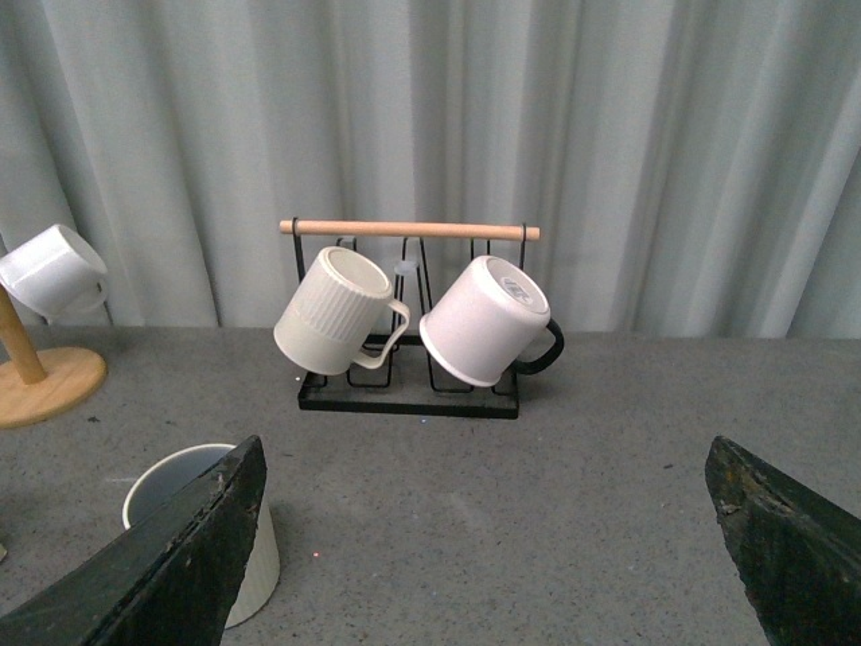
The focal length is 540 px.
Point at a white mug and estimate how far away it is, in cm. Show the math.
Position in the image: (337, 306)
Edge pixels: (312, 372), (377, 266)
Span in the image = √((377 − 312)² + (372 − 266)²) = 124 px
True span ≈ 11.6 cm
Distance from the camera = focal length × true span / span in the image = 540 × 11.6 / 124 = 50.5 cm
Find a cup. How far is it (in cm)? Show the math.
Position in the image: (494, 310)
Edge pixels: (450, 374), (537, 287)
Span in the image = √((537 − 450)² + (374 − 287)²) = 123 px
True span ≈ 11.2 cm
Distance from the camera = focal length × true span / span in the image = 540 × 11.2 / 123 = 49.2 cm
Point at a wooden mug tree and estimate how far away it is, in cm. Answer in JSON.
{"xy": [46, 382], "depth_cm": 57.3}
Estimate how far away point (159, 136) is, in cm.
57.1
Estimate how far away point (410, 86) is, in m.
0.546
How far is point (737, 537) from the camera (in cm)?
8.9
